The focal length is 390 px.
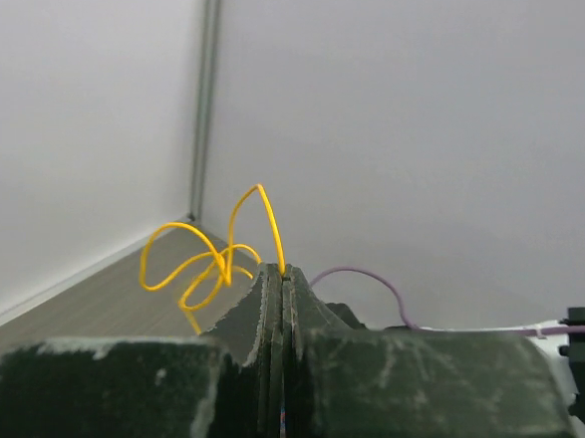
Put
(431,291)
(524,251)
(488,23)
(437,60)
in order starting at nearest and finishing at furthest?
(488,23) → (437,60) → (524,251) → (431,291)

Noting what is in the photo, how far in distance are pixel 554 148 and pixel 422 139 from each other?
0.674 ft

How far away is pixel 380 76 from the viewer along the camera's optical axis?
70.8cm

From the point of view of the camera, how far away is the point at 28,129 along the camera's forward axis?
24.88 inches

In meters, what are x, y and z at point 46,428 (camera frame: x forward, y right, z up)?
(0.029, -0.019, -0.016)

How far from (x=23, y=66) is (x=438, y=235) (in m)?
0.761

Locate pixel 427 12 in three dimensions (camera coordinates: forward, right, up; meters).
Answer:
(0.633, 0.217, 0.333)

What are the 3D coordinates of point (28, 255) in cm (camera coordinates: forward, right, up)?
(73.1, -50.1, -6.9)

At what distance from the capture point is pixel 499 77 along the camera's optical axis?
0.615 meters

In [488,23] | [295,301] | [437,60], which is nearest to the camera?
[295,301]

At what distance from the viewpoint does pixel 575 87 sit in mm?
573

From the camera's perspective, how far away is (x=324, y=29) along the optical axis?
0.728 metres

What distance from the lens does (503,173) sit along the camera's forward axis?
66.3cm

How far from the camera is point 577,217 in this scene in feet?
2.072

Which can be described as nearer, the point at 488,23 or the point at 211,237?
the point at 488,23

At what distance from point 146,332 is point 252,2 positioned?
2.253 feet

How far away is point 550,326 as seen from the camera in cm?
42.0

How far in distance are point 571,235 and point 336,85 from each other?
487mm

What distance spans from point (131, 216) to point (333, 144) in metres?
0.502

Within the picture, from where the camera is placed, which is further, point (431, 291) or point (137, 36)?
point (431, 291)

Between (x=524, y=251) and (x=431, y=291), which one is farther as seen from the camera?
(x=431, y=291)

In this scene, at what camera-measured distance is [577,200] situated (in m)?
0.622

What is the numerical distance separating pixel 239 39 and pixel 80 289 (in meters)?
0.624
